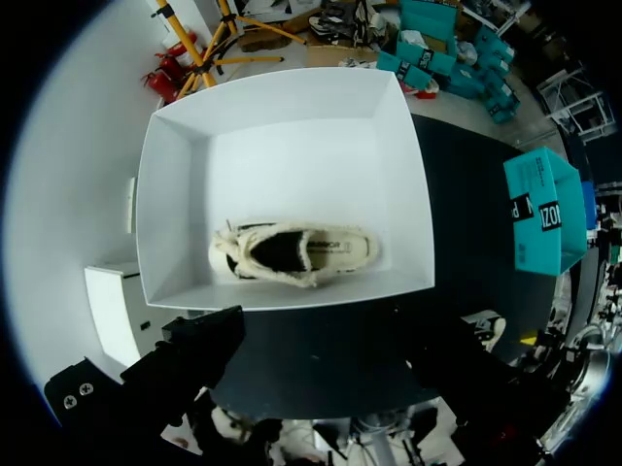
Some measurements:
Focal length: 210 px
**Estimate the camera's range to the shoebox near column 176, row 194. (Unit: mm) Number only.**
297

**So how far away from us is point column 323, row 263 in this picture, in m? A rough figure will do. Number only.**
0.32

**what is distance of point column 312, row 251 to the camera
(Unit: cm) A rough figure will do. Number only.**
32

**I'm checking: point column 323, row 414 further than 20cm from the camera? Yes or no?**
Yes.

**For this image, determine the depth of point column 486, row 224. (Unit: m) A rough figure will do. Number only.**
0.35

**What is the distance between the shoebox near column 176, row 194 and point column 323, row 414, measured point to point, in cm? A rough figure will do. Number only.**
55

